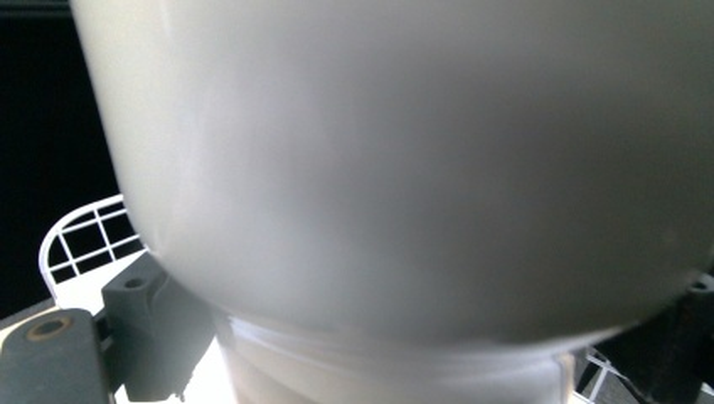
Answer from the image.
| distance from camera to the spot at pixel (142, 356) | 6.8cm |
